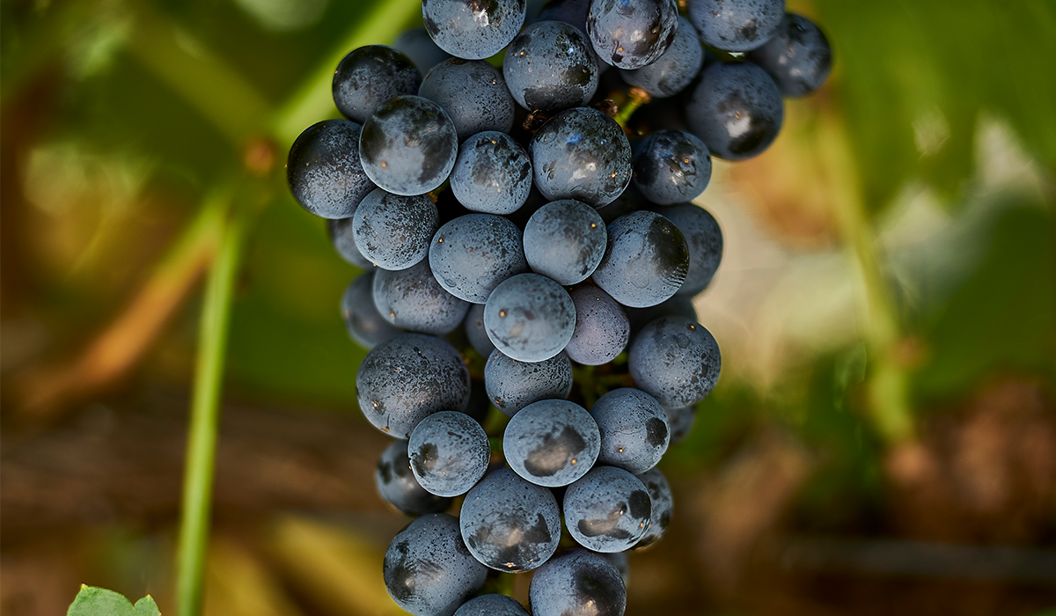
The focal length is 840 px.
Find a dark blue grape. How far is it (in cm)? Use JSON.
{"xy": [410, 383], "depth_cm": 11.5}
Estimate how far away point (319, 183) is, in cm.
11.5
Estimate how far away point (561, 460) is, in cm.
10.6
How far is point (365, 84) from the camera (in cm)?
11.7
